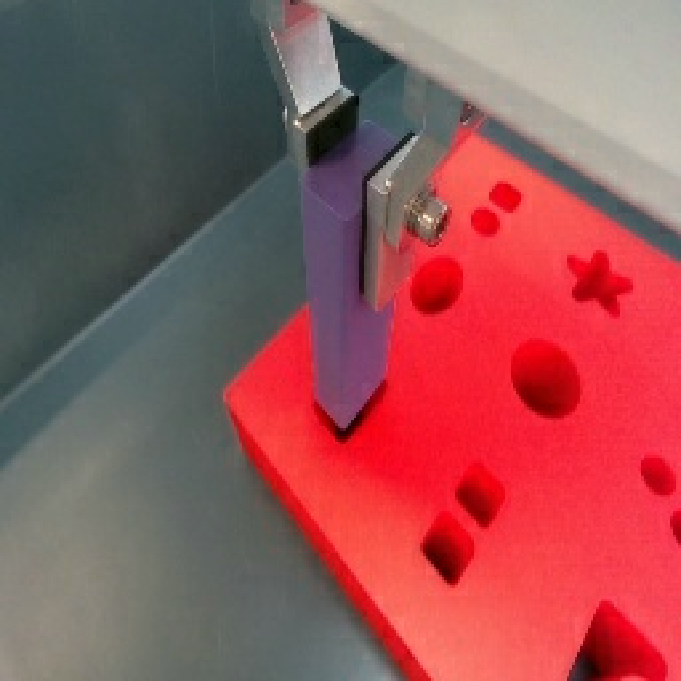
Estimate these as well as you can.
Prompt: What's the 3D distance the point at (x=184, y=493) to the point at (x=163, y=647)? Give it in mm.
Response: I'd say 60 mm.

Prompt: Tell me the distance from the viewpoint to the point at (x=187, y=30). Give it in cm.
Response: About 28.1 cm.

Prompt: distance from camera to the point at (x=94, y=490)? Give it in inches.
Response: Around 9.6 in.

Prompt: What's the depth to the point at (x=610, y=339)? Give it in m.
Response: It's 0.221 m away.

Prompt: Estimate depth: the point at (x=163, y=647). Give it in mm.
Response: Around 207 mm.

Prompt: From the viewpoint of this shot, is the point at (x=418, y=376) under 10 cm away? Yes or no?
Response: No.

